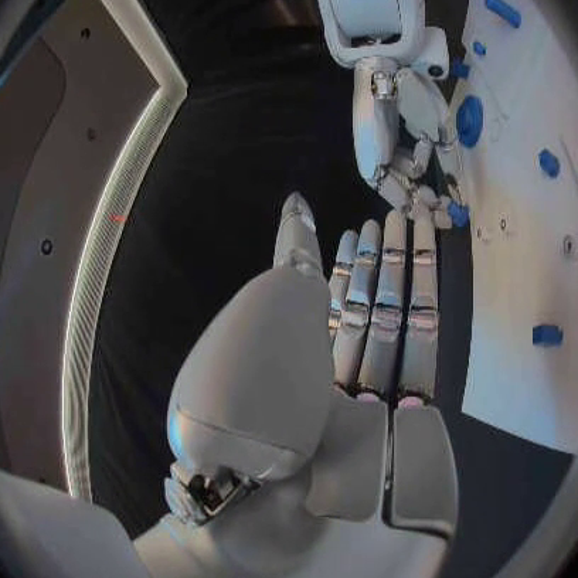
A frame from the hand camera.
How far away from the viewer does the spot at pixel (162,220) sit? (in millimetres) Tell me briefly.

The range from the camera to the spot at pixel (162,220) is 816 mm.

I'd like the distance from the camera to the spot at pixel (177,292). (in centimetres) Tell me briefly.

From the viewpoint of this photo, the spot at pixel (177,292) is 70 cm away.

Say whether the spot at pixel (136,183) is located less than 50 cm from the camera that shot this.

No

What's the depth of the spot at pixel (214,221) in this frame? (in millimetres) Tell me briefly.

From where the picture was taken, the spot at pixel (214,221) is about 721 mm away.

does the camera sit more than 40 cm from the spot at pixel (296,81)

Yes

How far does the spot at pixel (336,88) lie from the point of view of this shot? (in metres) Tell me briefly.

The range from the camera to the spot at pixel (336,88) is 0.73 m.

